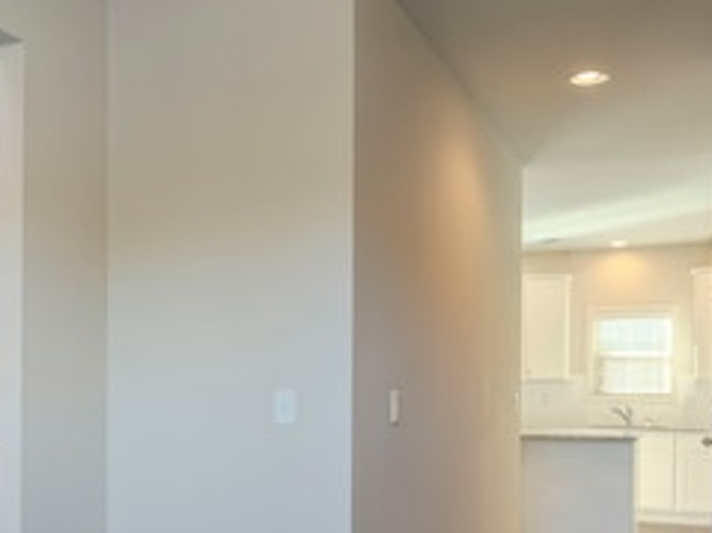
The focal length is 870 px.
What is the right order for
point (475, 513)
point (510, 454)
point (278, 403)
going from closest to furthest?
point (278, 403) < point (475, 513) < point (510, 454)

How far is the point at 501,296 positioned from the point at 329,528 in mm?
2761

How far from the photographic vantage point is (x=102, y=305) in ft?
11.0

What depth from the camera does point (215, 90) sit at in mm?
3329

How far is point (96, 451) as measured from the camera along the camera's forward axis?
322cm

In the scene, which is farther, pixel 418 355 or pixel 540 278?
pixel 540 278

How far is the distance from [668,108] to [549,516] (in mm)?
3461

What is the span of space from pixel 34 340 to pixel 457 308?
2165mm

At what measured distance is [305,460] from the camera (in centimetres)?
299

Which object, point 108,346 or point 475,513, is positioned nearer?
point 108,346

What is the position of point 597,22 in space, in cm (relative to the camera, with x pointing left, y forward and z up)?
(-100, 389, 98)

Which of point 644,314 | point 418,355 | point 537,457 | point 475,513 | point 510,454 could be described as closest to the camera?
point 418,355

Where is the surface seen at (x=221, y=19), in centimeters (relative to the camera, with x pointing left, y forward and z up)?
(50, 336, 88)

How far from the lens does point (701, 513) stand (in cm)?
835

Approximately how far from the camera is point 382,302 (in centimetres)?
333

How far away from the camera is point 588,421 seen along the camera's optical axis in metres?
9.14

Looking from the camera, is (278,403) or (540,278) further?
(540,278)

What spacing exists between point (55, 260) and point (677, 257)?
7466 millimetres

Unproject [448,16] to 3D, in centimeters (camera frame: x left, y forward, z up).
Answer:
(-37, 383, 100)

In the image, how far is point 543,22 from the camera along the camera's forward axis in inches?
153

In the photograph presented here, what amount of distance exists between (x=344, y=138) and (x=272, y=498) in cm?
129

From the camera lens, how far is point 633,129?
5.40 m

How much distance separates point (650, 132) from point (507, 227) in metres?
0.98
